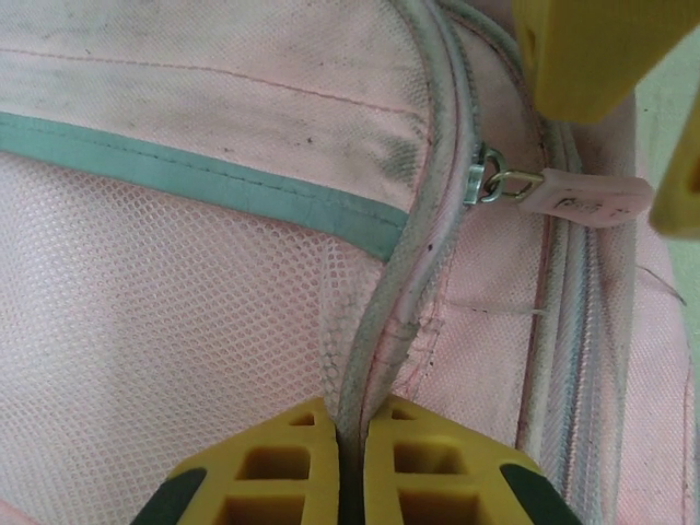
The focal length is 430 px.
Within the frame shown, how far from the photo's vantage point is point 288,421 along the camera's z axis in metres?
0.08

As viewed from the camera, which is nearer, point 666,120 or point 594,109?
point 594,109

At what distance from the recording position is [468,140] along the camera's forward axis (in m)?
0.07

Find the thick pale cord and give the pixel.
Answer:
(421, 252)

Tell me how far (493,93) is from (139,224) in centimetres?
9.5

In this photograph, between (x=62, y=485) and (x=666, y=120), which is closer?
(x=62, y=485)

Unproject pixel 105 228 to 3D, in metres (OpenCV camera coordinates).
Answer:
(-0.058, -0.008, 0.103)

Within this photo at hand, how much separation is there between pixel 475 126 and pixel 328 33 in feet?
0.14

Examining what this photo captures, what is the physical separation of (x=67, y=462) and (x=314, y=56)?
0.11 meters

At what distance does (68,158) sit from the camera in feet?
0.33

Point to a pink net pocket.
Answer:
(164, 361)

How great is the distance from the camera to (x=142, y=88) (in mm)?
102

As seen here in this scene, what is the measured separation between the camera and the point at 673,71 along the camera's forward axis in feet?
0.51

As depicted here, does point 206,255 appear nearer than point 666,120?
Yes

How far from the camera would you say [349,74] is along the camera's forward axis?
9.0cm

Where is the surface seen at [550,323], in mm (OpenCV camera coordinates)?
(46, 14, 94)

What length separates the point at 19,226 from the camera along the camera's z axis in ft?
0.35

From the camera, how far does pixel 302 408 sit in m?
0.08

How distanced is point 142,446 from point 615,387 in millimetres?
108
